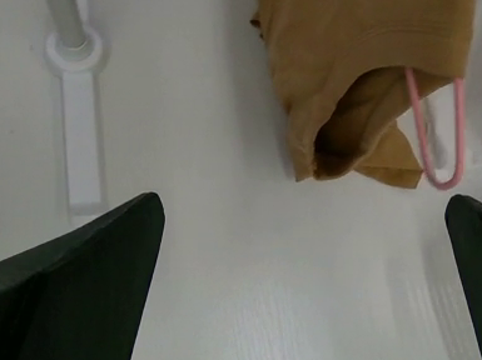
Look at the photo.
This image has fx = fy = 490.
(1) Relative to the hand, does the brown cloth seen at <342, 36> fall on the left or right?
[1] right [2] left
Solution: 1
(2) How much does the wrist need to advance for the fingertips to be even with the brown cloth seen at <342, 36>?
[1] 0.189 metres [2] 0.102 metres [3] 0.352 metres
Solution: 1
